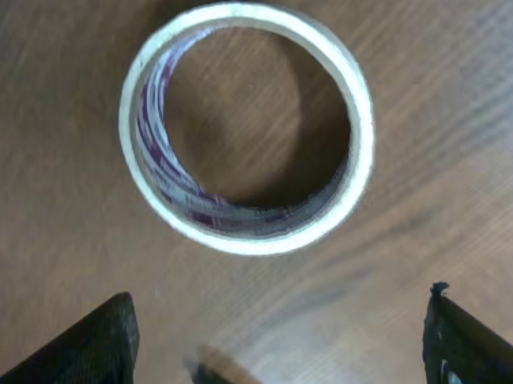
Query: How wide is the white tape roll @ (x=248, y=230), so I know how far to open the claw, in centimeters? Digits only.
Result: 9.1
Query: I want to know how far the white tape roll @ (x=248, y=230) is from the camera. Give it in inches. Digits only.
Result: 6.8
